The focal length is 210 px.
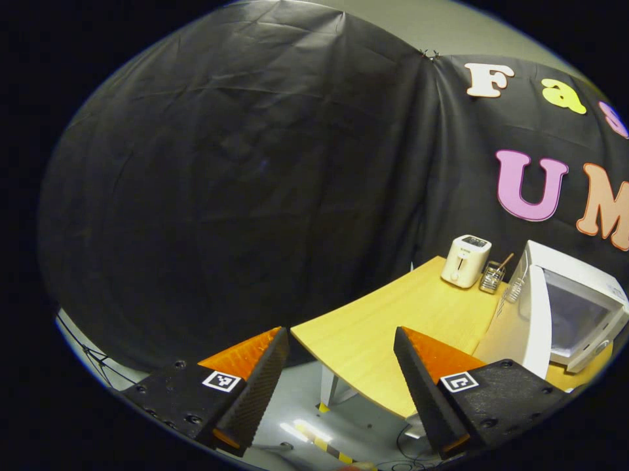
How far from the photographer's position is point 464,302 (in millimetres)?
461

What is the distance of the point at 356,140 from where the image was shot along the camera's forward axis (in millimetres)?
573

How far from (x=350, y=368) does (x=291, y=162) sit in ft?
1.759

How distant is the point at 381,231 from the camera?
0.782m

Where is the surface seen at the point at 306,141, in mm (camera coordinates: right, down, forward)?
(-28, -283, 506)

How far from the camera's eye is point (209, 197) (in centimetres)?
44.0

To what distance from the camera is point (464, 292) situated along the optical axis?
51.6 cm

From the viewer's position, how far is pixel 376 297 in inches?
19.68

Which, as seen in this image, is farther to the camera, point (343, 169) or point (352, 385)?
point (343, 169)

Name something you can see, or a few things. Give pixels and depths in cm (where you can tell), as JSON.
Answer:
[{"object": "microwave", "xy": [571, 314]}, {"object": "table", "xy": [382, 321], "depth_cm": 41.1}, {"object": "small glass jar", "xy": [492, 275]}, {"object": "white toaster", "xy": [465, 260], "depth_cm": 51.2}]

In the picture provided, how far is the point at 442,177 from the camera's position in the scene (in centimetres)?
73.7

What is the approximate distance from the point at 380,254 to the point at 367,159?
443 millimetres

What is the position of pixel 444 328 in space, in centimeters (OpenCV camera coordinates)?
(29.5, 24.9, 37.3)

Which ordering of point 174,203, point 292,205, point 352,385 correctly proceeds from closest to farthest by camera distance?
point 352,385 → point 174,203 → point 292,205

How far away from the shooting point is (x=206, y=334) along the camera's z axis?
1.705ft

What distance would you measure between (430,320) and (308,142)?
60.5 centimetres

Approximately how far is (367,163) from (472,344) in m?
0.654

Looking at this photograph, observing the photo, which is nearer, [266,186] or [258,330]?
[266,186]
